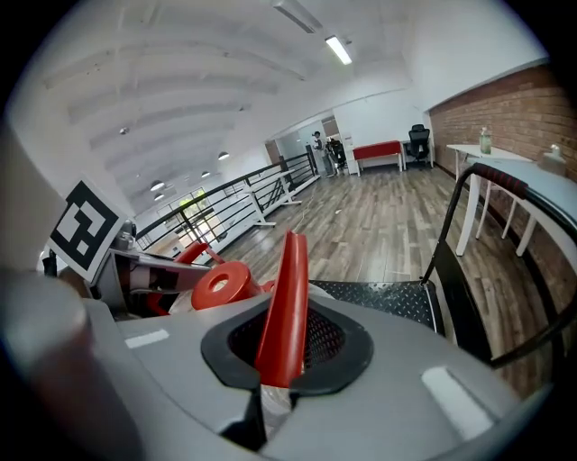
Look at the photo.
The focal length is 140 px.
Operator: Is the point at (x=278, y=203) in excess of 20 ft from the lens?
Robot: nope
Operator: Can you tell how far the point at (x=397, y=159) is from the camera? Use feet.
Robot: I'd estimate 6.3 ft.
Operator: The point at (x=216, y=248) is how far from the camera? Use feet.
Robot: About 4.6 ft.
